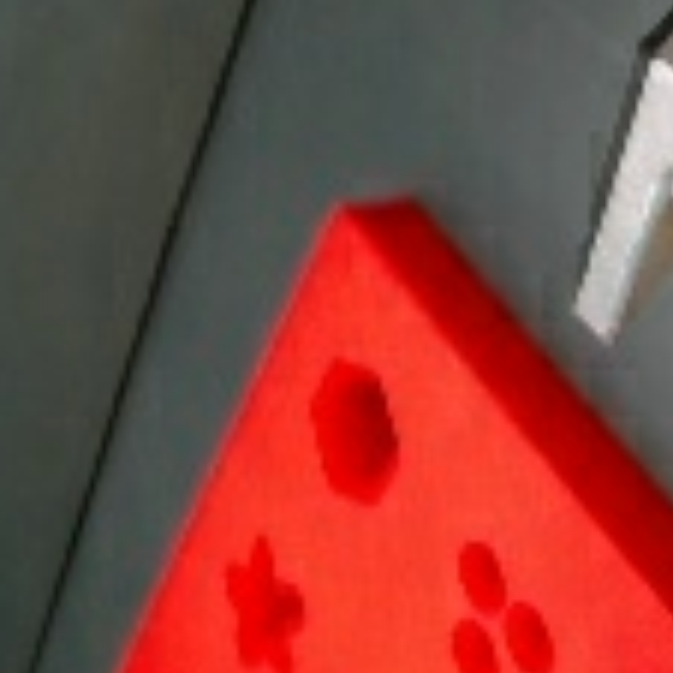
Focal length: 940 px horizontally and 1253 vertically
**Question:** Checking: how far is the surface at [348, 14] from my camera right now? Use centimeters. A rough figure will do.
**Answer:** approximately 37 cm

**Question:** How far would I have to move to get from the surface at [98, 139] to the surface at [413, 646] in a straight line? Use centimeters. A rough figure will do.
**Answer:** approximately 21 cm

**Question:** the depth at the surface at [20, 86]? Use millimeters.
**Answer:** approximately 387 mm

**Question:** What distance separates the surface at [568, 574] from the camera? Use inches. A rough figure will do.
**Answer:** approximately 11 in

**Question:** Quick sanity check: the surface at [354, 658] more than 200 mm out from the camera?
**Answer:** yep

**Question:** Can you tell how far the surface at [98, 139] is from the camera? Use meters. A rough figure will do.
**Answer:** approximately 0.40 m

